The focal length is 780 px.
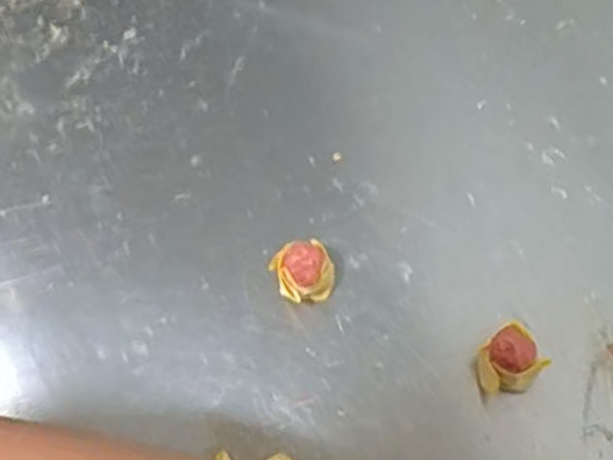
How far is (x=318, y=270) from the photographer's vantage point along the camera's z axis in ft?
1.536

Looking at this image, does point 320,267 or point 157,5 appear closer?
point 320,267

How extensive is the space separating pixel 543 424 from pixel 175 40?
36.5 centimetres

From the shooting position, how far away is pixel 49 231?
20.73 inches

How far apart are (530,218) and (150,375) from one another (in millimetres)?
261

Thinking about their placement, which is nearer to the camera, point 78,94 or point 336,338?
point 336,338

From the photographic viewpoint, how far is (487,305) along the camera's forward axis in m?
0.482

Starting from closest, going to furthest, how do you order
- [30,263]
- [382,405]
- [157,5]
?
[382,405], [30,263], [157,5]

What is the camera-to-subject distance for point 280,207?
521 mm

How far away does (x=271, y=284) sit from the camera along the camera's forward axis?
49.5 cm

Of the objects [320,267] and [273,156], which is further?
[273,156]

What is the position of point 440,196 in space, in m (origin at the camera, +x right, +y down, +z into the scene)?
(0.090, -0.023, 0.518)

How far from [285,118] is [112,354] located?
193mm

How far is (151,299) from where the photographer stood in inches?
19.82

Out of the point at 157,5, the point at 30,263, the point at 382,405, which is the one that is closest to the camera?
the point at 382,405

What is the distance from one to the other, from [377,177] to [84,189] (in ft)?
0.641

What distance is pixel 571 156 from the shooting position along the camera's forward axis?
0.523m

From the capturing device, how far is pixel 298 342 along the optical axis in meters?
0.482

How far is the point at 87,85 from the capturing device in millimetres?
566

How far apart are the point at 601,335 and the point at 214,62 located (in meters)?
0.326

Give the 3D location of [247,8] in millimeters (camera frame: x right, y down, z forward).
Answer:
(-43, -163, 583)

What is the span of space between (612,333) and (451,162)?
15.4 cm

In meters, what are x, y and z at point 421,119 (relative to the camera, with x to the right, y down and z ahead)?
(0.080, -0.077, 0.540)
